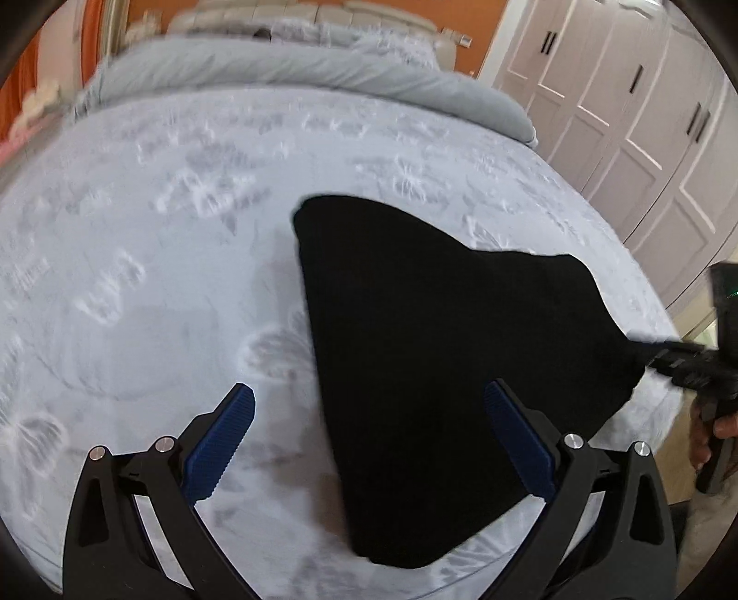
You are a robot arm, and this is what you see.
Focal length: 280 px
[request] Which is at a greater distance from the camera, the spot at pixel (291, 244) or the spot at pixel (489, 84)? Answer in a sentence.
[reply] The spot at pixel (489, 84) is the more distant one.
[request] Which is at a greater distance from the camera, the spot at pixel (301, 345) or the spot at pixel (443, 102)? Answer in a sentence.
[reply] The spot at pixel (443, 102) is the more distant one.
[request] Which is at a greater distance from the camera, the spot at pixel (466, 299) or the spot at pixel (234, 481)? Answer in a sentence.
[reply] The spot at pixel (466, 299) is the more distant one.
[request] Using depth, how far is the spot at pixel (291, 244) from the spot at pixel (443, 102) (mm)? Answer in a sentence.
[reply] That's roughly 848 mm.
